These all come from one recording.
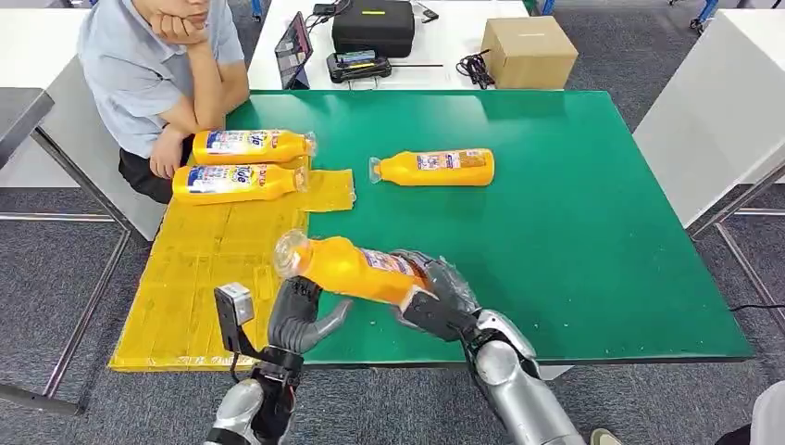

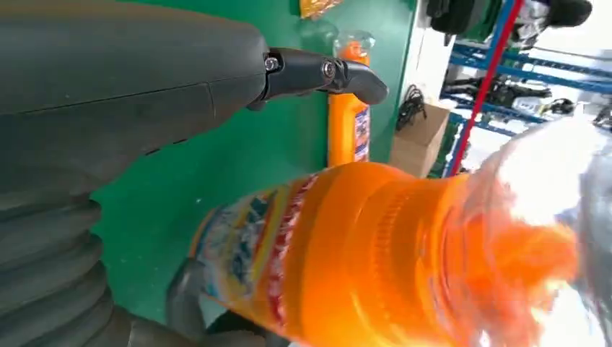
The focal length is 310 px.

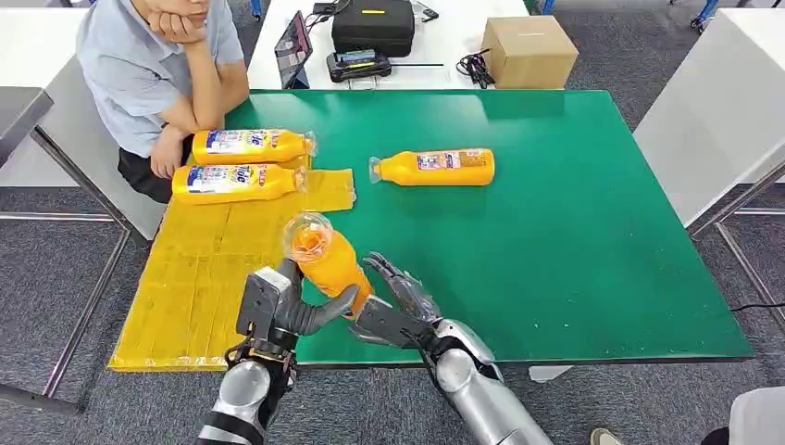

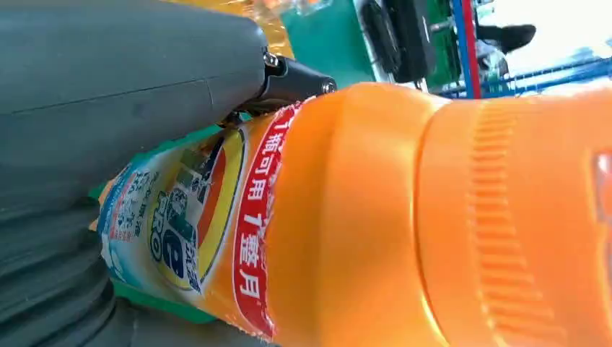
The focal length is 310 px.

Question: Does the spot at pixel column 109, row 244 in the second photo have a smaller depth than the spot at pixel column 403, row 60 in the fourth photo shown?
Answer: yes

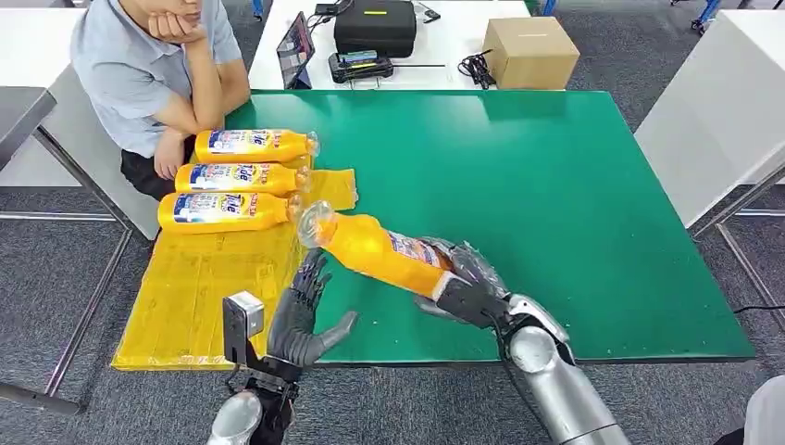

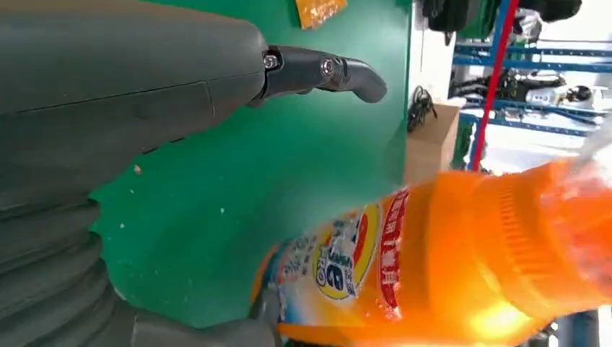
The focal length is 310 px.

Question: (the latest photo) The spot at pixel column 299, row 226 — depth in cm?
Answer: 50.7cm

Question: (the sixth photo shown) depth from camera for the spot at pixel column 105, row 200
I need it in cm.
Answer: 24.6cm

